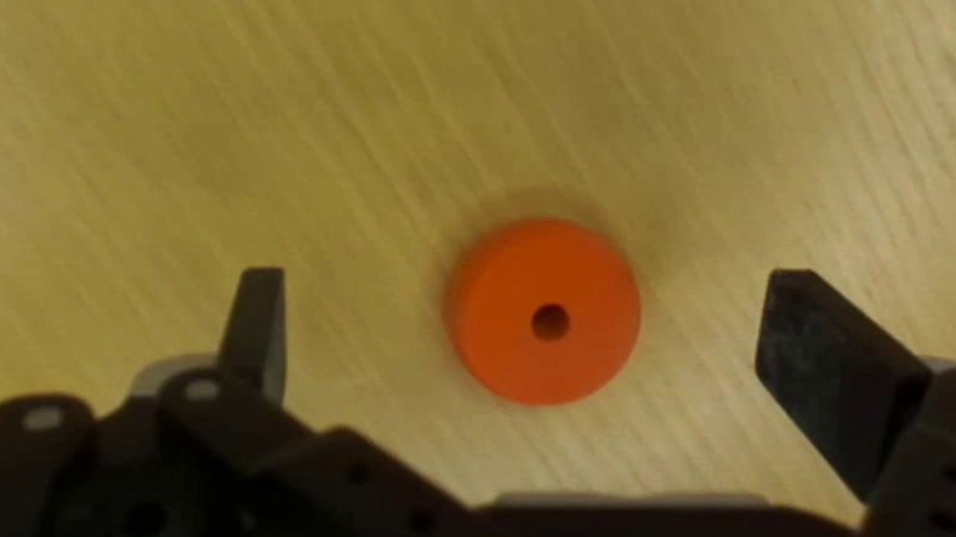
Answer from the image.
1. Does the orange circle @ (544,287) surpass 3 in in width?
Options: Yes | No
No
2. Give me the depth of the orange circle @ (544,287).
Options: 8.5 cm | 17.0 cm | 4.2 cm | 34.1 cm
17.0 cm
